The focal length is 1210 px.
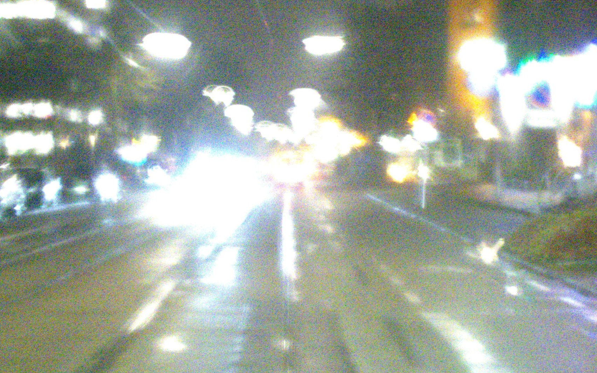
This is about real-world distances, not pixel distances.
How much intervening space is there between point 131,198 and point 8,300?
58385 mm

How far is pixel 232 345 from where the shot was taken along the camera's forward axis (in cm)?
1080

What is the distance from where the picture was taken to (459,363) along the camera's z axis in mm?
9818

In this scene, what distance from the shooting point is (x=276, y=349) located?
34.0 feet

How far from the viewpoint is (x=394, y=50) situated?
4003 cm

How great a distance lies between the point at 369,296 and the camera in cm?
1477

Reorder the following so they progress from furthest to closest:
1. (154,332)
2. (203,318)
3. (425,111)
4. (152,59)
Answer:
1. (152,59)
2. (425,111)
3. (203,318)
4. (154,332)

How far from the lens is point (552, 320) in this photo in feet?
42.1

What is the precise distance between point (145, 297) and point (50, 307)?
4.56 ft

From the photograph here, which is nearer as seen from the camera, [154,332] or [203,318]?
[154,332]

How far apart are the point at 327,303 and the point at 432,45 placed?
1060 inches

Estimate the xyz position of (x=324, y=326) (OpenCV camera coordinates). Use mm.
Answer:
(257, 1396, 12128)

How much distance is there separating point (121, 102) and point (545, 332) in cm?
5690

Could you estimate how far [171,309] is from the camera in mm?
13563

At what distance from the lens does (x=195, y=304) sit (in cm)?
1401

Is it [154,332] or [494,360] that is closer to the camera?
[494,360]

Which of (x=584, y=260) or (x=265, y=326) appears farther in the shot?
(x=584, y=260)

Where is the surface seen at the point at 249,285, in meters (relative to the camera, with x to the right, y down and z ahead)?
(-0.63, 1.26, 15.51)

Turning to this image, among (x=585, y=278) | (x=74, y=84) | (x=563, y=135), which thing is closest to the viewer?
(x=585, y=278)

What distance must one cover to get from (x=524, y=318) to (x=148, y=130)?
60.8m

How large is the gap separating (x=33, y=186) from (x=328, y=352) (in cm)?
3343

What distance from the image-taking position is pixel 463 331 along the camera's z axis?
38.6ft

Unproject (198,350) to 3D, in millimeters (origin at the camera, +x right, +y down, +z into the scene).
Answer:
(-844, 1378, 10197)
